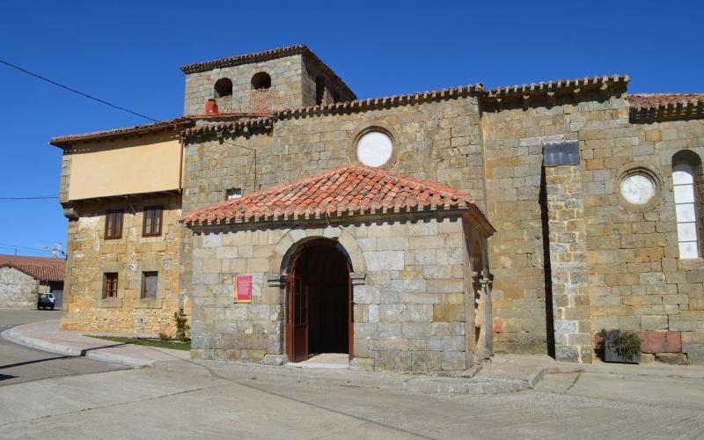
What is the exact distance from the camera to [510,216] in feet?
46.4

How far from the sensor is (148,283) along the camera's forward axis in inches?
750

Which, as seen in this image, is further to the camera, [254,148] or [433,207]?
[254,148]

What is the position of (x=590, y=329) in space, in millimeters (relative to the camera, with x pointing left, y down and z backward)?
(-5615, 2575, -12734)

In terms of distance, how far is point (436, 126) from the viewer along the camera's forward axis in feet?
48.4

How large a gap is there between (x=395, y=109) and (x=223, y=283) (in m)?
7.22

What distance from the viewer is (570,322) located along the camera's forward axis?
12.5 m

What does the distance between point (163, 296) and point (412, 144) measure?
10.0 meters

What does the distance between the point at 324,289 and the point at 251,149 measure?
5.93 meters

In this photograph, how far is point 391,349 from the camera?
9.67m

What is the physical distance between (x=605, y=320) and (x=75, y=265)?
17.9m

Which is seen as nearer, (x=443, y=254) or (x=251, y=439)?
(x=251, y=439)

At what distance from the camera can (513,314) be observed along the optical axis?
44.9ft

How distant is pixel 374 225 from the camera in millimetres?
10148

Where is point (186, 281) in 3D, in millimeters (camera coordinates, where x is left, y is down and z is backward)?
(5353, 1974, -17484)

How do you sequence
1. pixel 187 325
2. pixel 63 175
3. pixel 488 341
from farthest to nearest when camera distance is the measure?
pixel 63 175
pixel 187 325
pixel 488 341

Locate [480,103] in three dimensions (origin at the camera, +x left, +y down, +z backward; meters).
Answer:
(-3.47, -3.16, -14.67)

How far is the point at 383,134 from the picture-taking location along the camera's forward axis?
15.4 metres

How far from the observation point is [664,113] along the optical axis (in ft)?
43.2

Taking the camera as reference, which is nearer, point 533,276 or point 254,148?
point 533,276

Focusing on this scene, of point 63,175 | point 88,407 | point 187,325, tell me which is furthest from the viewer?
point 63,175

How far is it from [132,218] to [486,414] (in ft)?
52.8

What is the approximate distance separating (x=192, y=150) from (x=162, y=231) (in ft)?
10.2
